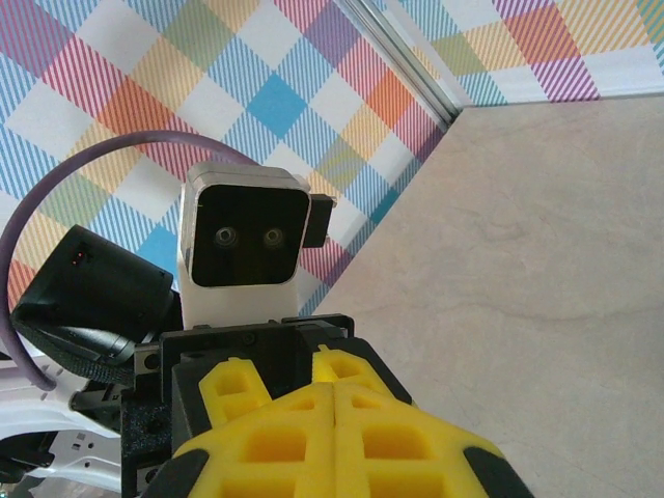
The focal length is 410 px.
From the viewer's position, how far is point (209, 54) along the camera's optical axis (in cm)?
69.7

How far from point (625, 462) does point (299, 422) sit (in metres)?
0.415

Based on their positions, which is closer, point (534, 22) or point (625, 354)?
point (625, 354)

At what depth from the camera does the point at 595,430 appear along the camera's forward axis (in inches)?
14.93

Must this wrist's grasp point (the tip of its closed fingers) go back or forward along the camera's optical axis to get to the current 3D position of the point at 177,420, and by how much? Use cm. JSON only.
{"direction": "forward", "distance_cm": 2.0}

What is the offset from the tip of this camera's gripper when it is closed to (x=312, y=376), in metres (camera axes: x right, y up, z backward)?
(-0.007, -0.011, -0.056)

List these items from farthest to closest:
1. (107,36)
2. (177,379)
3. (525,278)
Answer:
(107,36) > (525,278) > (177,379)

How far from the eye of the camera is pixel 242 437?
6.8 cm

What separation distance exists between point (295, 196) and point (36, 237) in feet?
2.273

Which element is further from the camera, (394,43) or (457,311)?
(394,43)

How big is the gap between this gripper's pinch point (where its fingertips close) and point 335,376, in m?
0.047

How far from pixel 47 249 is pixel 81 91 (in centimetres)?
26.4

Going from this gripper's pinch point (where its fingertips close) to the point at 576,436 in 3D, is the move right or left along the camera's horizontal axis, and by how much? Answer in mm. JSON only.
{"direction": "right", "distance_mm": 238}

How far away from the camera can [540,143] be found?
2.090ft

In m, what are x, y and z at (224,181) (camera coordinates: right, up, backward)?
(-0.035, 0.024, -0.140)

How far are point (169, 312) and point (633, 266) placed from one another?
0.468 m

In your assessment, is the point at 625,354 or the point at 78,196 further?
the point at 78,196

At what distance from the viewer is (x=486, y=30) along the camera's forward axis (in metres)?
0.639

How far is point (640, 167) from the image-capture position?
1.611 ft

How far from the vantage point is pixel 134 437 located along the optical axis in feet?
0.471

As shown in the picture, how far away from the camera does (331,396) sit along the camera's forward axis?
0.267ft

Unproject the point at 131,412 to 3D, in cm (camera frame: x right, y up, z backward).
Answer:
(-7.0, -5.8, -14.4)

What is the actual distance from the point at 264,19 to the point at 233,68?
0.339ft

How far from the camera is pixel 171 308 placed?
8.71 inches

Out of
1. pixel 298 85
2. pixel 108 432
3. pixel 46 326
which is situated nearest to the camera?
pixel 46 326

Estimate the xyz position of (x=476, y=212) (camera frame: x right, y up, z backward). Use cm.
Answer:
(24.1, 6.2, -65.5)

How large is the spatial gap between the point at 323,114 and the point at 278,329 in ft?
2.324
